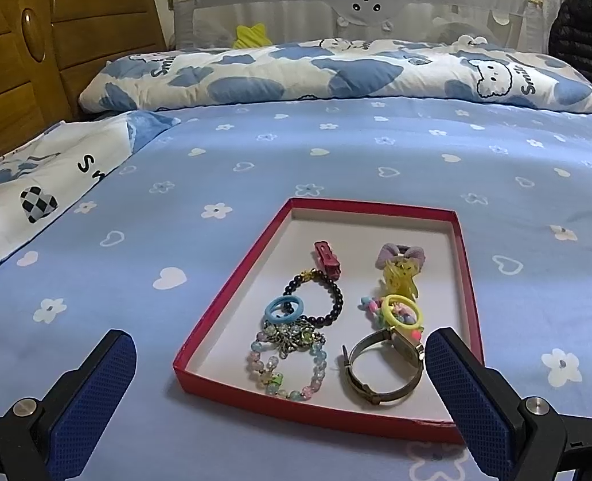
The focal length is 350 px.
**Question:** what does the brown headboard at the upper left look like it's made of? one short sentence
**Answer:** it looks like it's made of wood.

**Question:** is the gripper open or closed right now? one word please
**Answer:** open

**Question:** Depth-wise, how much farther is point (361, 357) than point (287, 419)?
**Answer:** about 5.0 centimeters

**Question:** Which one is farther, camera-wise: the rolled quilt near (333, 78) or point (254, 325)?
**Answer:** the rolled quilt near (333, 78)

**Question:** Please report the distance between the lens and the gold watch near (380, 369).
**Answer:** about 25.2 centimeters

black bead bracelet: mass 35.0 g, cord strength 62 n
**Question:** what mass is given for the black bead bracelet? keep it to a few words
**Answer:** 35.0 g

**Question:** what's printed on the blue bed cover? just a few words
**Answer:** white flowers and hearts

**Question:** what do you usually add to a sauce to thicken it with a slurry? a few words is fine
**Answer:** cornstarch mixed with cold water

